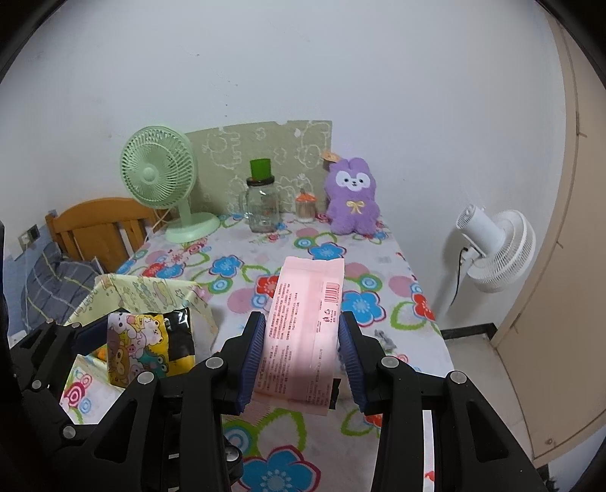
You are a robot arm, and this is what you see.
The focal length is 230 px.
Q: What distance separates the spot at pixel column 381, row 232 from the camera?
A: 59.9 centimeters
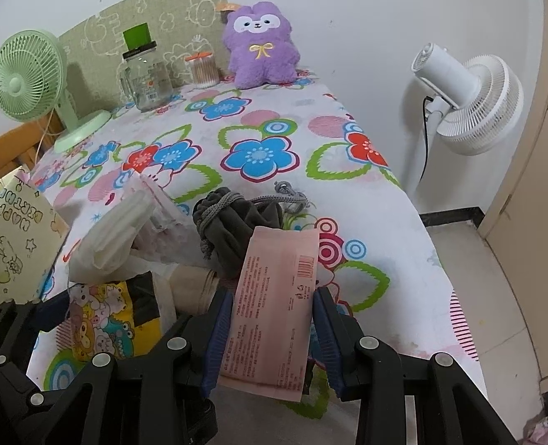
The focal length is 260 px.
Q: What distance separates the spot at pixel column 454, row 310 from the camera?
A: 12.9 centimeters
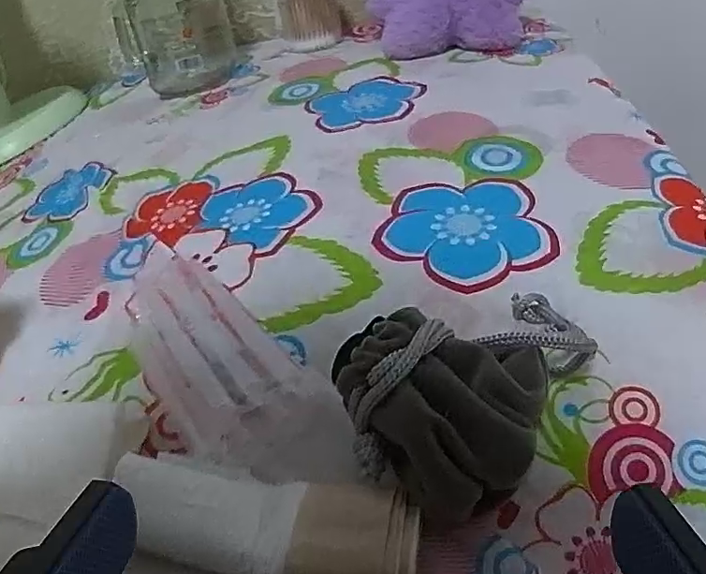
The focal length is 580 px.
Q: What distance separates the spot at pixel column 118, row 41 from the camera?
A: 59.1 centimeters
